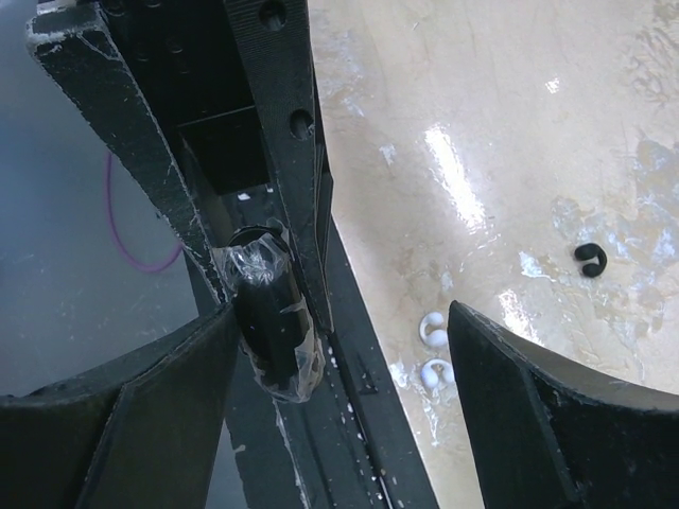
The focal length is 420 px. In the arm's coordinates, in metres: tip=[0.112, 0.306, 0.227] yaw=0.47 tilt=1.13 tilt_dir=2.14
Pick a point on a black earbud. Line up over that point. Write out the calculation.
Black earbud: pixel (588, 251)
Where the gripper would land: (400, 341)
Gap right in the picture ≈ 0.152 m
Gap up in the picture ≈ 0.067 m
Picture right, in the arm's axes = (cos(yaw), sin(yaw)) = (cos(0.47), sin(0.47)) = (0.892, 0.453)
Picture up, in the arm's axes = (-sin(yaw), cos(yaw)) = (-0.453, 0.892)
Move = gap right · picture right + gap up · picture up = 0.152 · (0.892, 0.453) + 0.067 · (-0.453, 0.892) = (0.105, 0.129) m
Target = tip + move = (0.112, 0.306) + (0.105, 0.129) = (0.217, 0.435) m
Distance to move = √(0.105² + 0.129²) = 0.166 m
Lined up to begin with (within 0.02 m)? 0.166 ≥ 0.02, so no
